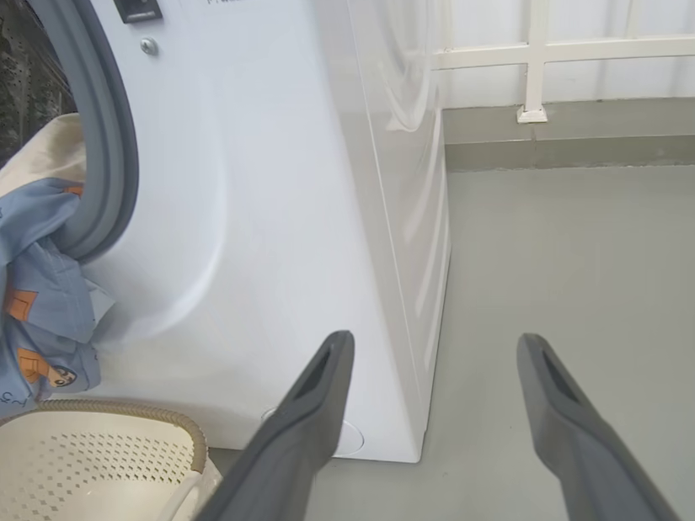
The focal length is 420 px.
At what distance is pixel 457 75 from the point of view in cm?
91.8

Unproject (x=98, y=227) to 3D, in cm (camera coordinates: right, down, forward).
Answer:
(-18.0, -2.4, 33.1)

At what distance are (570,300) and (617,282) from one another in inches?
3.29

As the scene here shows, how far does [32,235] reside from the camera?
328mm

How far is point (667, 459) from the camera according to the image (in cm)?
37.0

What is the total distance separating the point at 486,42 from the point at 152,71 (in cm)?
81.2

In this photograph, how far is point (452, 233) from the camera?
744 mm

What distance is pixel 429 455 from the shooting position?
1.485ft

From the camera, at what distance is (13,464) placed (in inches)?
18.42

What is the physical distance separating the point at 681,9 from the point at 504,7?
35.9 centimetres

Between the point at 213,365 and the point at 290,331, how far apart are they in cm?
10.0

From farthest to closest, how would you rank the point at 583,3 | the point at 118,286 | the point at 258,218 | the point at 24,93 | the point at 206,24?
the point at 583,3
the point at 24,93
the point at 118,286
the point at 258,218
the point at 206,24

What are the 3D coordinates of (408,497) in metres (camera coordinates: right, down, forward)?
(0.064, 0.254, 0.425)

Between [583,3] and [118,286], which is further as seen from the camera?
[583,3]

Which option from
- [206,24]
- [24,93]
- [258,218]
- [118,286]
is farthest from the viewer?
[24,93]

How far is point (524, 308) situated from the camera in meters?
0.574

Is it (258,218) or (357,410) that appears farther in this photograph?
(357,410)

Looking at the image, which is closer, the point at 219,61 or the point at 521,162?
the point at 219,61

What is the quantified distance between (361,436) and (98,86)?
1.177 feet

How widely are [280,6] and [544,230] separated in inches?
24.97

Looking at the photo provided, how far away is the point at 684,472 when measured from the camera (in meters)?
0.356

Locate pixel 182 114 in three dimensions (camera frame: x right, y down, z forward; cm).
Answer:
(-9.1, -8.2, 25.0)

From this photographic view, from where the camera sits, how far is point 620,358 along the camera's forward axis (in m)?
0.471
